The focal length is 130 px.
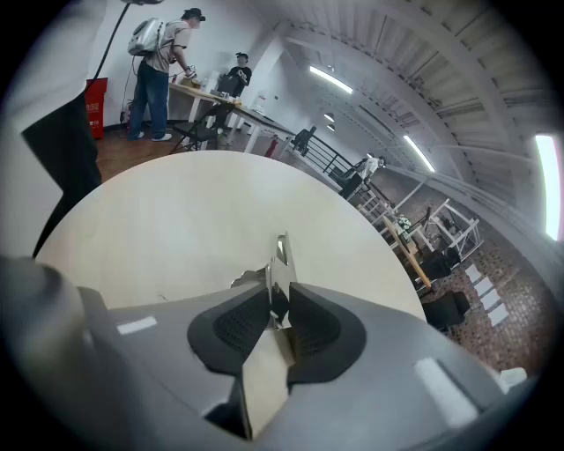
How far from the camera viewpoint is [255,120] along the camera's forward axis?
100.1cm

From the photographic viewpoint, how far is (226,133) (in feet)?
6.953

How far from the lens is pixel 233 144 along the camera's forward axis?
74.97 inches

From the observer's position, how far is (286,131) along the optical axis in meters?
1.432

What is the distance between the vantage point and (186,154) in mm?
164

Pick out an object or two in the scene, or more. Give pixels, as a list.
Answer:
- distant shelves [450,231]

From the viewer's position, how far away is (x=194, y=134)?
31.91 inches
